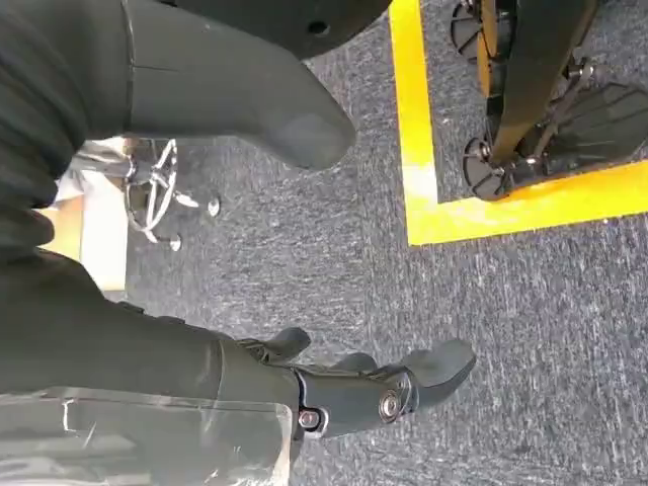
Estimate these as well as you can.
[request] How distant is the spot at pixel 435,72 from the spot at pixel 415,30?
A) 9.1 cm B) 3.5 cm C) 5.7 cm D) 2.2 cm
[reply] A) 9.1 cm
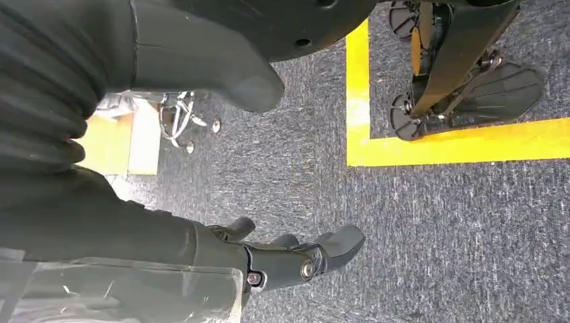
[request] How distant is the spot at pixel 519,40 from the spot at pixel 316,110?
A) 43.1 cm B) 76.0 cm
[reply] A) 43.1 cm
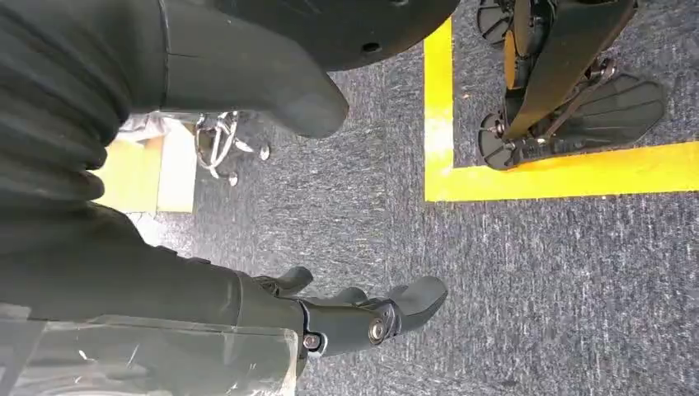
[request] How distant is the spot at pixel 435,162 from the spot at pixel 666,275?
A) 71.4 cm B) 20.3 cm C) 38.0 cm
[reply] C) 38.0 cm
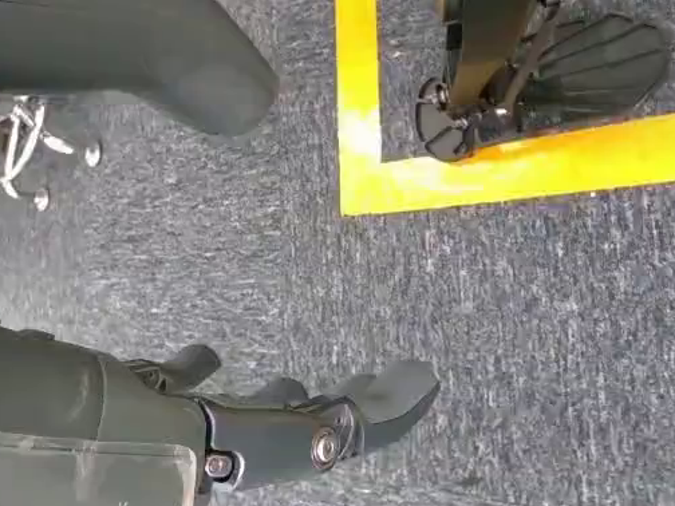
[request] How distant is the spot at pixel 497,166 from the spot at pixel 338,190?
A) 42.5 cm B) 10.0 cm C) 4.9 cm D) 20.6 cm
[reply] D) 20.6 cm
